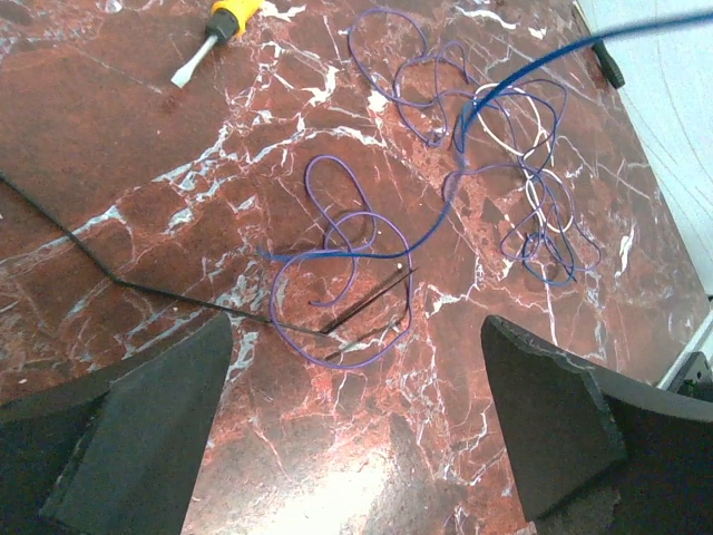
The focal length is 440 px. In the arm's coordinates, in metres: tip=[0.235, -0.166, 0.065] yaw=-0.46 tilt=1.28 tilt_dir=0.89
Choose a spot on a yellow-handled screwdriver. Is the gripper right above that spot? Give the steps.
Yellow-handled screwdriver: at (218, 28)
Spot straight below the gripper: (251, 347)
Error right in the image ~ -0.038 m
Error up in the image ~ 0.162 m
Image right, in the arm's axes = (cos(yaw), sin(yaw)) = (cos(-0.46), sin(-0.46)) = (0.896, -0.444)
Image up, in the arm's axes = (-sin(yaw), cos(yaw)) = (0.444, 0.896)
Move = error right * image right + error up * image up = -0.038 * (0.896, -0.444) + 0.162 * (0.444, 0.896) = (0.038, 0.162) m
Goal = tip + move = (0.235, -0.166) + (0.038, 0.162) = (0.273, -0.004) m
Distance to move = sqrt(0.038**2 + 0.162**2) = 0.166 m
Lined up (within 0.02 m)? 0.166 >= 0.02, so no
